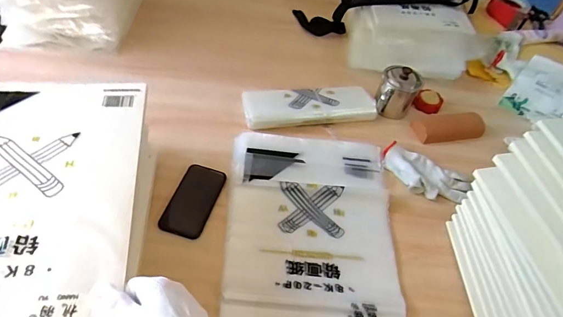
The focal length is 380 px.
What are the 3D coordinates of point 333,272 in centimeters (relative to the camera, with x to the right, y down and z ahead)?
(8.5, 18.7, 63.4)

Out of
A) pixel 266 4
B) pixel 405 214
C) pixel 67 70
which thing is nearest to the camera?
pixel 405 214

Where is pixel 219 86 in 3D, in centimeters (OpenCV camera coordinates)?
(-14.1, -16.4, 87.0)

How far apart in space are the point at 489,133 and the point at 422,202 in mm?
268

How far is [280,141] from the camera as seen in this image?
0.783m

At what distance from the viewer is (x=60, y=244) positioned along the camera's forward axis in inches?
16.58

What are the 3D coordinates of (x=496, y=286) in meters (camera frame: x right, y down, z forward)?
(0.313, 0.187, 0.572)

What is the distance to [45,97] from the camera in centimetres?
56.7

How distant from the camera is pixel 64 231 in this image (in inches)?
16.97

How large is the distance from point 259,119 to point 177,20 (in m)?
0.395

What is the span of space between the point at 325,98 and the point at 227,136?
9.29 inches

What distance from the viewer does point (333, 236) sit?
673 mm

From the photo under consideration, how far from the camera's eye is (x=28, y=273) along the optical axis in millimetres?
397

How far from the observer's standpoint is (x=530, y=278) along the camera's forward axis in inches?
19.49

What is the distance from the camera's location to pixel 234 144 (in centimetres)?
77.1

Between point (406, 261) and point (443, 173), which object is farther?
point (443, 173)

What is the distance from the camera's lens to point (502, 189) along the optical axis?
0.547m

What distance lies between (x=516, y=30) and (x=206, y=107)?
0.871 metres

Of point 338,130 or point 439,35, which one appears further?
point 439,35

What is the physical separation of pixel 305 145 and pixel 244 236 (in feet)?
0.780

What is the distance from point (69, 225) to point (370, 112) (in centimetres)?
63.0

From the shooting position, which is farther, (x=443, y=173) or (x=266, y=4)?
(x=266, y=4)

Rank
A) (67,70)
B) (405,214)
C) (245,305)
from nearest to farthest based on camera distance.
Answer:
(245,305)
(405,214)
(67,70)
